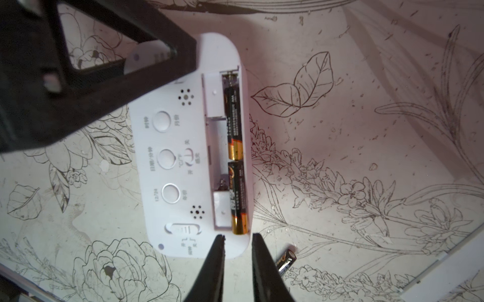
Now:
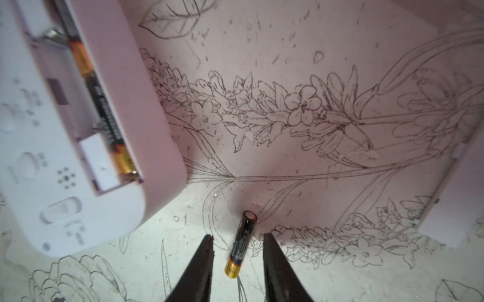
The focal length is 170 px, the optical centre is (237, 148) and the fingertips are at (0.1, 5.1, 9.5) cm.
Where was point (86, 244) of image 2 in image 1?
[193, 255]
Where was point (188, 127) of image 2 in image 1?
[264, 179]
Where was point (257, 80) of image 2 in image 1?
[326, 166]
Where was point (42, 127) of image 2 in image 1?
[193, 176]
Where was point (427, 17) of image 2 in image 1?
[450, 169]
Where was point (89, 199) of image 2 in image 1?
[208, 230]
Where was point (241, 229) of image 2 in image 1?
[282, 261]
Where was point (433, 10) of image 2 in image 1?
[455, 166]
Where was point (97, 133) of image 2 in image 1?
[227, 191]
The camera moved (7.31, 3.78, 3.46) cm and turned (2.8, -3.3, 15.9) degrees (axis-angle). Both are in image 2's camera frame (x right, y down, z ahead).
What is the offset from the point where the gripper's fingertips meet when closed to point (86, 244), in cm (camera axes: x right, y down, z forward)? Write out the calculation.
In image 1: (193, 255)
Lens distortion: small
Corrected for the turn = (193, 255) rotated by (-2.8, 3.3, -15.9) degrees = (235, 273)
Parallax in x = 235 - 86 = 149 px
Pixels from centre = 235 - 237 = -2 px
Depth = (focal length * move right - pixels from centre * move ahead) / parallax = (170 * 7.31 - (-2) * 3.46) / 149 = (1242.7 - (-6.92)) / 149 = 1249.62 / 149 = 8.4 cm
Right of the camera: about -7.5 cm
Down from the camera: about 4.5 cm
Offset = (right, down, depth) - fingertips = (-7.5, 4.5, 8.4) - (0.1, 5.1, 9.5) = (-7.6, -0.6, -1.1) cm
If I closed now, would that point be between the fingertips? no
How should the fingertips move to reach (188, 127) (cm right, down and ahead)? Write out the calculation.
In image 1: (264, 179)
Lens distortion: small
Corrected for the turn = (264, 179) rotated by (-2.8, 3.3, -15.9) degrees = (283, 178)
Parallax in x = 283 - 188 = 95 px
Pixels from centre = 283 - 237 = 46 px
Depth = (focal length * move right - pixels from centre * move ahead) / parallax = (170 * 7.31 - 46 * 3.46) / 95 = (1242.7 - 159.16) / 95 = 1083.54 / 95 = 11.4 cm
Right of the camera = (x - centre x) * depth / focal length = (188 - 237) * 11.4 / 170 = -3.3 cm
Down from the camera = (y - centre y) * depth / focal length = (127 - 148) * 11.4 / 170 = -1.4 cm
Offset = (right, down, depth) - fingertips = (-3.3, -1.4, 11.4) - (0.1, 5.1, 9.5) = (-3.4, -6.5, 1.9) cm
If I closed now, would that point be between the fingertips? no
